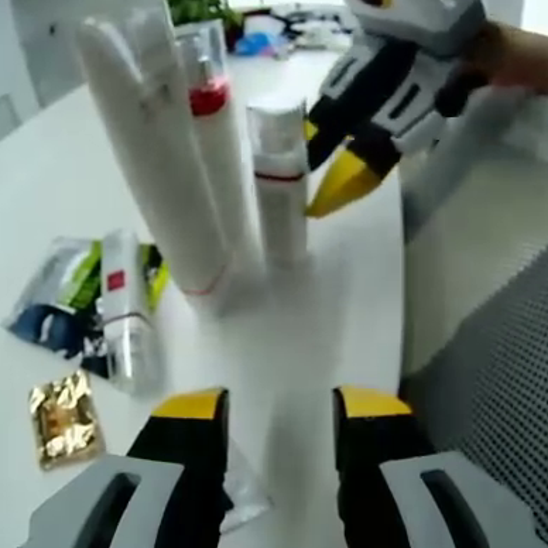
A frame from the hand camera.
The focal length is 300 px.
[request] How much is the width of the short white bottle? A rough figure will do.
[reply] The short white bottle: about 3 cm.
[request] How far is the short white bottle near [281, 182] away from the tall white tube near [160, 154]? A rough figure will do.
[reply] approx 7 cm
